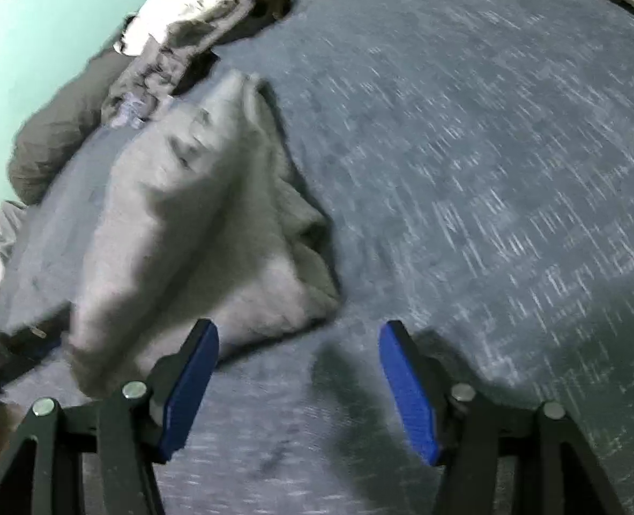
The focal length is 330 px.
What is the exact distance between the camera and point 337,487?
0.12m

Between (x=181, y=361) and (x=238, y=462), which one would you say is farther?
(x=238, y=462)

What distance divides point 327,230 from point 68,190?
829 mm

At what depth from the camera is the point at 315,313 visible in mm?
167

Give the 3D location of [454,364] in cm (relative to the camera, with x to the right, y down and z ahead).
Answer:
(5.6, 4.4, 12.0)

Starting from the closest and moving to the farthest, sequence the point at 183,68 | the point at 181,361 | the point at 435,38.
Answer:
the point at 181,361, the point at 435,38, the point at 183,68

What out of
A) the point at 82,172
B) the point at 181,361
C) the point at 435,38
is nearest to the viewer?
the point at 181,361

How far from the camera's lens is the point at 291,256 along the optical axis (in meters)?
0.17

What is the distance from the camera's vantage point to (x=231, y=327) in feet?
0.56

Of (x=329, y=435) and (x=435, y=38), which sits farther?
(x=435, y=38)

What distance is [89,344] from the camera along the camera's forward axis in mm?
160

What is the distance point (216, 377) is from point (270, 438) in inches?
2.33

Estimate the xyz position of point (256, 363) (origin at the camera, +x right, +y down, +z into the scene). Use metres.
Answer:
(-0.035, 0.062, 0.182)

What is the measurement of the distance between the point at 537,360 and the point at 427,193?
0.10 m

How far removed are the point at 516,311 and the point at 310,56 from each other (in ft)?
1.10

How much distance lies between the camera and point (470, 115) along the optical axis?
174 mm

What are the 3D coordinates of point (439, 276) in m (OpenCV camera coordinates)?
(0.056, 0.009, 0.144)

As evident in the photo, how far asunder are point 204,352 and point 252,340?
3.23 inches

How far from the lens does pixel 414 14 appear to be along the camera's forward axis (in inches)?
10.15

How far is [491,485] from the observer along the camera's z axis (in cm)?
4.5

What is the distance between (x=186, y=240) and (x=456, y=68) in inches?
8.62

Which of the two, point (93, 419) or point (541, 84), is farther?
point (541, 84)

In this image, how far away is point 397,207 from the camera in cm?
17.7
